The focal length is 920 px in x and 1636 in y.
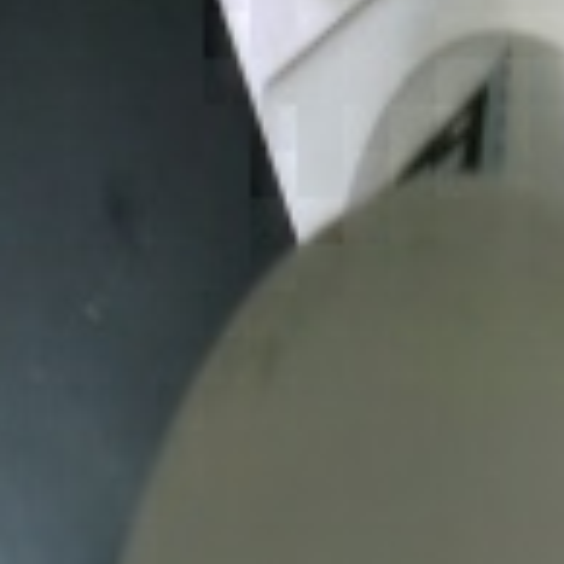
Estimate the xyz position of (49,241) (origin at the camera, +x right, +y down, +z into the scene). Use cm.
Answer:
(-5.0, -0.5, 20.8)

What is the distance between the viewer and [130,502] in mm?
222

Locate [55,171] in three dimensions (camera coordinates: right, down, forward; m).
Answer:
(-0.048, -0.013, 0.204)

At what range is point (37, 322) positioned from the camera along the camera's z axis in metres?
0.21

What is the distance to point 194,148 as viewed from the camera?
0.20 metres

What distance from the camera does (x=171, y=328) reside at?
0.691 feet

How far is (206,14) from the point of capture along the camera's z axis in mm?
194

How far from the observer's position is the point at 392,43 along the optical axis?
0.13 metres

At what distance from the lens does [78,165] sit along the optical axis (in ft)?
0.67

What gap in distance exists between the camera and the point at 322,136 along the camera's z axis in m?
0.13

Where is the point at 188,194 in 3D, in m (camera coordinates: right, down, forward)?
(-0.020, -0.011, 0.203)

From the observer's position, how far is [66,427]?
0.22m

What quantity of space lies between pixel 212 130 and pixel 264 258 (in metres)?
0.02

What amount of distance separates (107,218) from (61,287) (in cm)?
1.4

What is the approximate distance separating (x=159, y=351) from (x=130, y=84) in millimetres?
35
